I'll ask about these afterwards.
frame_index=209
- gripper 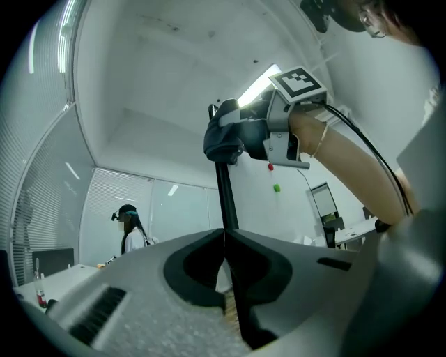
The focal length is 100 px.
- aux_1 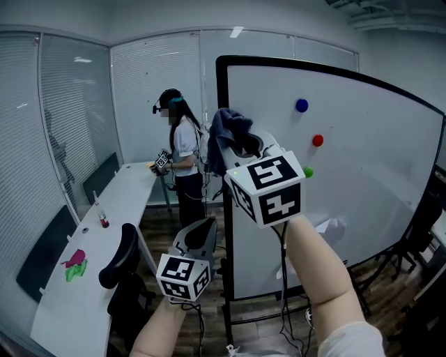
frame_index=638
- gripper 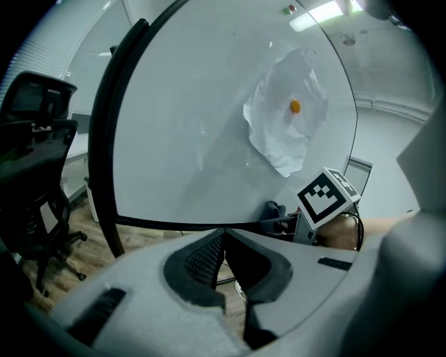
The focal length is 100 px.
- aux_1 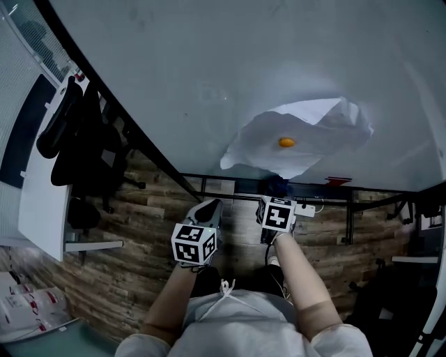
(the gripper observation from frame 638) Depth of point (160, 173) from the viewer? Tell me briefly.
I'd estimate 5.6 inches.
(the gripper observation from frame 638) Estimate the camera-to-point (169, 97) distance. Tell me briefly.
4.3 inches from the camera.
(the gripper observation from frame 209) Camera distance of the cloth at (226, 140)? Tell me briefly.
Somewhere near 7.0 inches.
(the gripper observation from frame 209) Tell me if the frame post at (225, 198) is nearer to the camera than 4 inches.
Nope
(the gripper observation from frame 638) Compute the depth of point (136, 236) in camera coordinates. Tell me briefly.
Depth: 31.2 inches.
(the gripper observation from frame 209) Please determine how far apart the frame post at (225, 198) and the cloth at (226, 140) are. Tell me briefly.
3.9 inches or so.
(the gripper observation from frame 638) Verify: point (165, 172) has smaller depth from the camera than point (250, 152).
Yep
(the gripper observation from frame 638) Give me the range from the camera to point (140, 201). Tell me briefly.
Depth: 5.7 inches.
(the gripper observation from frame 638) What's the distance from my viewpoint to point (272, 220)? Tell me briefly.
The depth is 7.3 inches.
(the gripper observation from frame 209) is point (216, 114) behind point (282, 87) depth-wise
Yep
